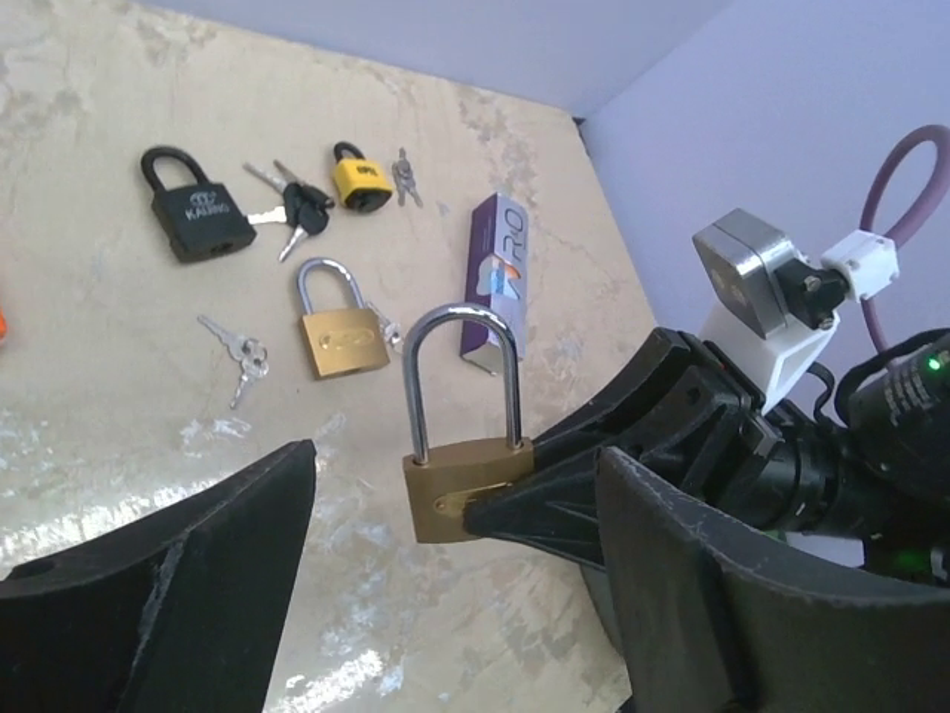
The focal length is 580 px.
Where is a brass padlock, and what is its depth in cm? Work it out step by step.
Pixel: (447, 476)
Edges: (411, 430), (520, 412)
Size in pixels = √((520 - 411)² + (430 - 412)²) = 110 px
Real size ≈ 4.6 cm
Depth = focal length × real size / size in pixels = 580 × 4.6 / 110 = 24.3 cm
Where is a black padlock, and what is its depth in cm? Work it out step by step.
Pixel: (202, 222)
Edges: (167, 146), (221, 254)
Size in pixels = √((221 - 167)² + (254 - 146)²) = 121 px
Real size ≈ 9.2 cm
Depth = focal length × real size / size in pixels = 580 × 9.2 / 121 = 44.1 cm
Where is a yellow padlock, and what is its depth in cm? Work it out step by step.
Pixel: (364, 186)
Edges: (340, 141), (374, 209)
Size in pixels = √((374 - 340)² + (209 - 141)²) = 76 px
Real size ≈ 7.2 cm
Depth = focal length × real size / size in pixels = 580 × 7.2 / 76 = 54.9 cm
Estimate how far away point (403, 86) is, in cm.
64.0
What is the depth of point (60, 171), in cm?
37.9
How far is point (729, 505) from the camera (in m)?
0.239
